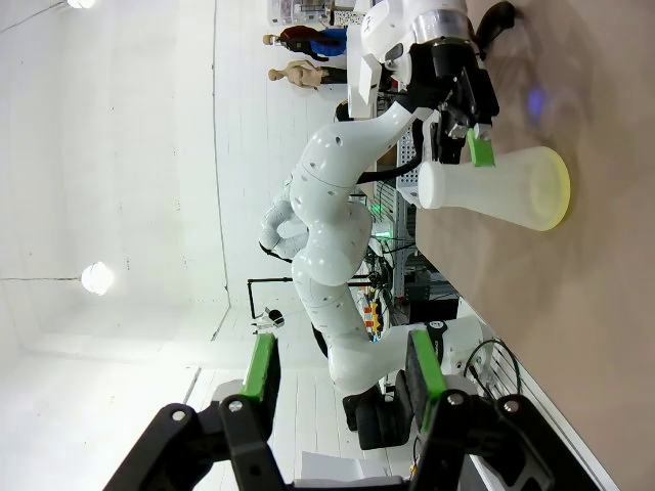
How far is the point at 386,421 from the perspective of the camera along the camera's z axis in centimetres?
249.2

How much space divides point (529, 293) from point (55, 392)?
3820 millimetres

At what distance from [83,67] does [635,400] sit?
4.935 meters

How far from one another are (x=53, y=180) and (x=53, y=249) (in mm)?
851

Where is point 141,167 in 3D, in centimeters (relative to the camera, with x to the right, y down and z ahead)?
(-215.6, -96.3, 376.0)

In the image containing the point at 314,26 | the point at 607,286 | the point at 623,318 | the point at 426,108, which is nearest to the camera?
the point at 623,318

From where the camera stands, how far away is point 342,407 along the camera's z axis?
310.2cm

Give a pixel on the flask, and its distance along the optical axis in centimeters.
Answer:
[491, 188], 34.3 centimeters

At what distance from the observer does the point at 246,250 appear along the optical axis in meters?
4.273

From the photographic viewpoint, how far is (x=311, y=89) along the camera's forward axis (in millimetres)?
3868

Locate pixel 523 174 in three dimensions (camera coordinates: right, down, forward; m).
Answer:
(0.205, -0.083, 0.353)

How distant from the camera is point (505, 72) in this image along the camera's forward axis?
474 mm

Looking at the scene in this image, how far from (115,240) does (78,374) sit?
170.4 centimetres

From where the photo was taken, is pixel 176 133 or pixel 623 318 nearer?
pixel 623 318

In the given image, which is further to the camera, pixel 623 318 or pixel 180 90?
pixel 180 90

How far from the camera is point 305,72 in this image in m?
3.758

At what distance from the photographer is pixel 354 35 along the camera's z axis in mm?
1960

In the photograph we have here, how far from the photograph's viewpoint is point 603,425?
285 mm
